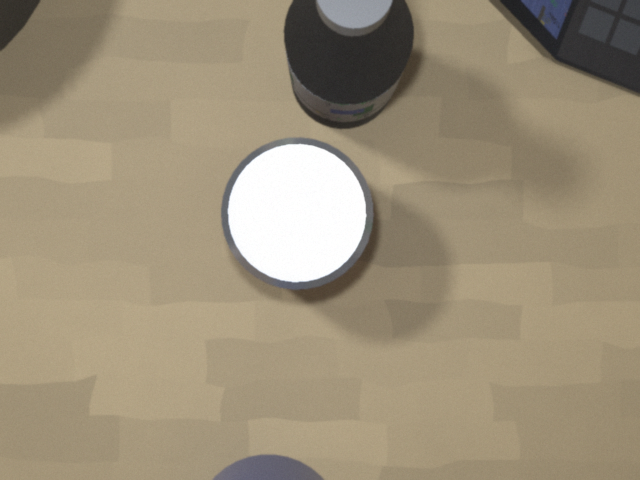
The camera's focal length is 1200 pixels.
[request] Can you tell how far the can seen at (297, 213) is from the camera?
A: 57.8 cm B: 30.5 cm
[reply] A
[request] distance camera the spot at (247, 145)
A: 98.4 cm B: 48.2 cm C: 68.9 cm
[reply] C
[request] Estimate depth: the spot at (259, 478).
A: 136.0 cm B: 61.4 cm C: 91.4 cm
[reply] B
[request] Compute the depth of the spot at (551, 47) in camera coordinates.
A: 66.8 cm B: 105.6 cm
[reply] A
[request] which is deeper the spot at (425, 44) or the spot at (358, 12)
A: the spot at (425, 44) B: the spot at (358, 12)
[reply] A
